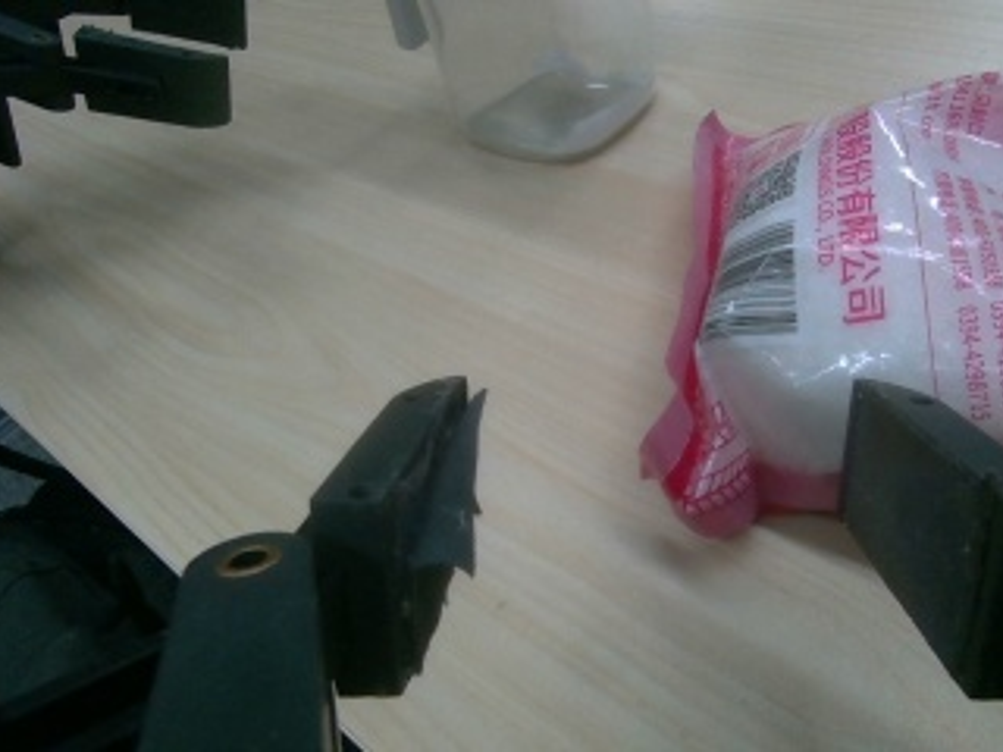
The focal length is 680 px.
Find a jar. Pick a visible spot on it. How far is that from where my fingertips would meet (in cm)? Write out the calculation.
Where the fingertips would meet: at (648, 416), depth ≈ 11.2 cm
Jar: at (550, 79), depth ≈ 26.2 cm
Ahead = object depth - fingertip depth = 26.2 - 11.2 = 15.0 cm
Right of the fingertips ≈ -2.6 cm
Down from the fingertips ≈ -12.1 cm
Straight-line distance = √(ahead² + right² + down²) = √(15.0² + (-2.6)² + (-12.1)²) = 19.4 cm
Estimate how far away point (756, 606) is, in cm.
14.6
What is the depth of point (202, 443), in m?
0.202
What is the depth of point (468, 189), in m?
0.264
